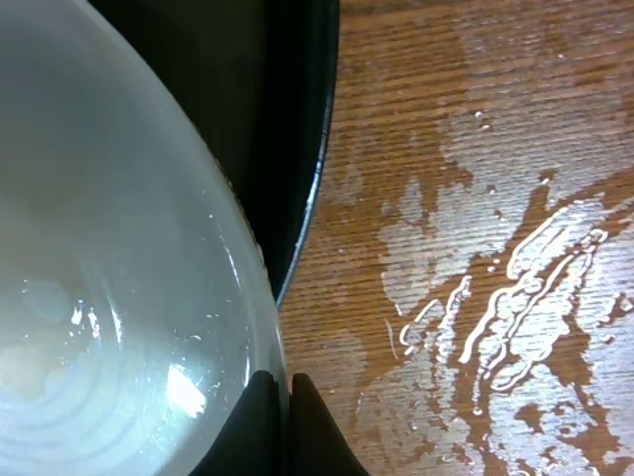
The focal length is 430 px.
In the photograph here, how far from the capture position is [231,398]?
10.7 cm

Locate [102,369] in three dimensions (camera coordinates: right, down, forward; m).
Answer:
(-0.057, 0.035, 0.110)

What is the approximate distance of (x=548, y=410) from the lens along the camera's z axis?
16.0 centimetres

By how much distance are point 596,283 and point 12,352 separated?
0.18 metres

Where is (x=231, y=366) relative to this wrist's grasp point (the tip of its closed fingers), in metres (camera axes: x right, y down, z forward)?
(-0.013, -0.003, 0.010)

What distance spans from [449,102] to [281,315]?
0.266 feet

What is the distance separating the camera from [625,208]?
0.13 m

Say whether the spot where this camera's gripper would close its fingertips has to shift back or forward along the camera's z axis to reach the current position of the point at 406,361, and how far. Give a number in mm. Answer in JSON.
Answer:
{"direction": "forward", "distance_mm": 55}

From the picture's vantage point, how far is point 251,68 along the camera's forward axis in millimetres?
112

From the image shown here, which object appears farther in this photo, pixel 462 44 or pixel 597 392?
pixel 597 392

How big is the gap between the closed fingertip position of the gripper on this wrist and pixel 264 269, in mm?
31

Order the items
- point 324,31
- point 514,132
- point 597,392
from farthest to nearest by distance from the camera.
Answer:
1. point 597,392
2. point 514,132
3. point 324,31

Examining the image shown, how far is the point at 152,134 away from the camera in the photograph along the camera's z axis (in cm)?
9.6

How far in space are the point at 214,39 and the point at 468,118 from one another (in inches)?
2.82

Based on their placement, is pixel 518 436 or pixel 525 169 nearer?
pixel 525 169

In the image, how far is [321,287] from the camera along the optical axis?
0.14 metres

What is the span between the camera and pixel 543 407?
160mm

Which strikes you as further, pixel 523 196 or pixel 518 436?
pixel 518 436

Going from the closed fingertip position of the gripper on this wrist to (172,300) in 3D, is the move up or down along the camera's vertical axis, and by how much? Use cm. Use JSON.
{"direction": "up", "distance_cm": 1.9}

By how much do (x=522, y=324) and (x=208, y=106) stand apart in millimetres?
121

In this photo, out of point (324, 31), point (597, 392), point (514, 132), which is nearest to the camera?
point (324, 31)

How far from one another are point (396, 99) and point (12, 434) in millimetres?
145

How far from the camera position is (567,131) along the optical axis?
0.409 ft

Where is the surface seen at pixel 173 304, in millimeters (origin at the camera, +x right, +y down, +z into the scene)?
(-35, 16, 103)

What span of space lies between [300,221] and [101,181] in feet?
0.16

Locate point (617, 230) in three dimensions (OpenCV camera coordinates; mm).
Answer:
(90, -2, 136)

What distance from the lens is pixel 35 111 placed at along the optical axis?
0.10 m
